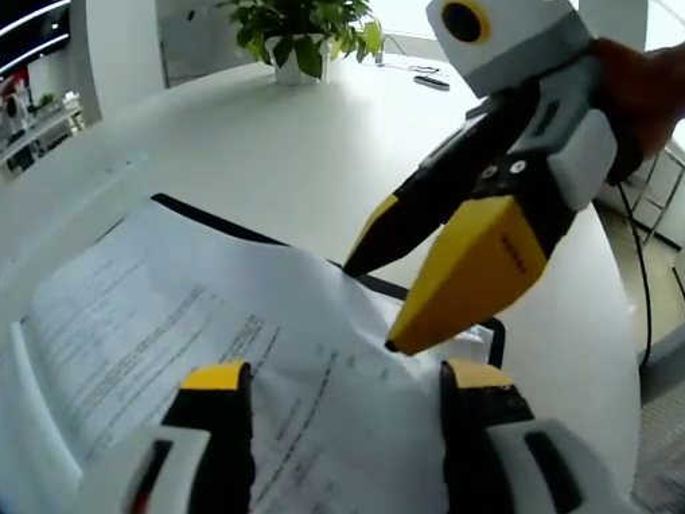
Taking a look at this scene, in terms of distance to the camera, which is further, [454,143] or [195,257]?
[195,257]

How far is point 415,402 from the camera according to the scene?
10.8 cm

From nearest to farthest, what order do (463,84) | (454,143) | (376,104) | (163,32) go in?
(454,143) → (376,104) → (463,84) → (163,32)

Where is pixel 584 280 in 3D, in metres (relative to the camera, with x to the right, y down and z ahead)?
(0.196, 0.024, 0.168)

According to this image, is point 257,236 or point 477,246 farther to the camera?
point 257,236

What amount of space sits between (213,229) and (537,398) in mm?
241

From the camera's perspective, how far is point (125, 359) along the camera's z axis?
113 millimetres

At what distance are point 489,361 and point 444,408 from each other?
4.9cm

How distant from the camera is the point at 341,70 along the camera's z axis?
2.473ft

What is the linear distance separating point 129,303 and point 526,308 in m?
0.254

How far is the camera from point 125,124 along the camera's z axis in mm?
462

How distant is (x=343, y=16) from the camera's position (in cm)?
40.7

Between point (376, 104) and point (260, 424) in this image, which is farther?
point (376, 104)

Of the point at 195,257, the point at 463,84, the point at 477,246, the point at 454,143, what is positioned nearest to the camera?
the point at 477,246

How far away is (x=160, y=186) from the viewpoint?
253mm

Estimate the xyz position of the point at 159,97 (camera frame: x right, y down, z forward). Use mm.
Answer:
(-576, -482, 643)

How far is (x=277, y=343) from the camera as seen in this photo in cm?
13.2

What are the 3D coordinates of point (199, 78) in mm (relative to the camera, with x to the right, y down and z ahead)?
(-544, -658, 812)

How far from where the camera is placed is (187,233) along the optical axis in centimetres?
19.3

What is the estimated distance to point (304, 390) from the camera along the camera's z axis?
0.115 metres

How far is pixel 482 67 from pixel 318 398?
174 millimetres

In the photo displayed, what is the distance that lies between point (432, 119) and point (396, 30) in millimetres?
1904

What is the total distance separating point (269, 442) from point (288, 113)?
0.437m
